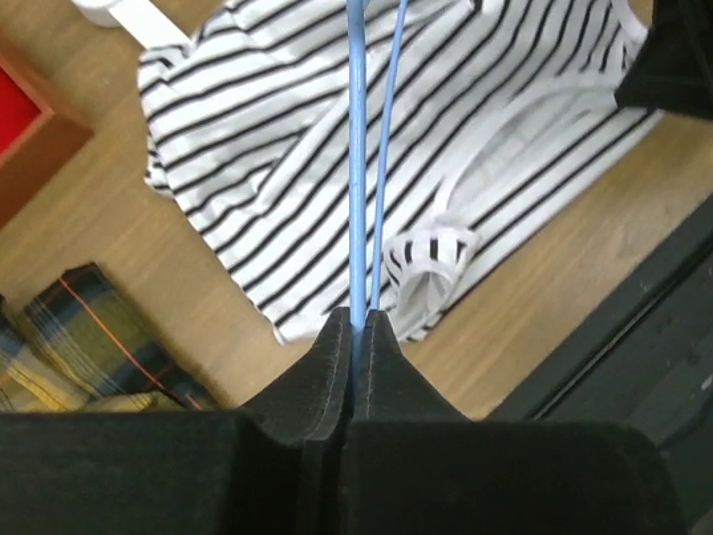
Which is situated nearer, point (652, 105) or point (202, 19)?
point (652, 105)

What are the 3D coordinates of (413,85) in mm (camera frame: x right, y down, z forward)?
(40, -126, 356)

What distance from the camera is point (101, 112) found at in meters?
0.435

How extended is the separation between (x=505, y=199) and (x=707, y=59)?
0.538 feet

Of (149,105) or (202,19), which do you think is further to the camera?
(202,19)

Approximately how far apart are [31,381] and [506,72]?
402 millimetres

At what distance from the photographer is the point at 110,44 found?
0.437 meters

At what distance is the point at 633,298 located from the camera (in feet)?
1.238

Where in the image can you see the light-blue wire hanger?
(357, 128)

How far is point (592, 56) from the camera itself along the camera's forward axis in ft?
1.205

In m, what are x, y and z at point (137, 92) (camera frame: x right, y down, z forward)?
(-0.180, -0.145, 0.432)

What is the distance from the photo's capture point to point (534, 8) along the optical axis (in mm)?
330

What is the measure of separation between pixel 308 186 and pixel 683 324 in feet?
0.983

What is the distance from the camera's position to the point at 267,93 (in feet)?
1.242

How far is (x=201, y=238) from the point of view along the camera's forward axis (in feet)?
1.373

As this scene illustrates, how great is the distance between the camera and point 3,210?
1.395ft

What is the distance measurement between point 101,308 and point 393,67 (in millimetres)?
277

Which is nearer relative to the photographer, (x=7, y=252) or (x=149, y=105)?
(x=149, y=105)
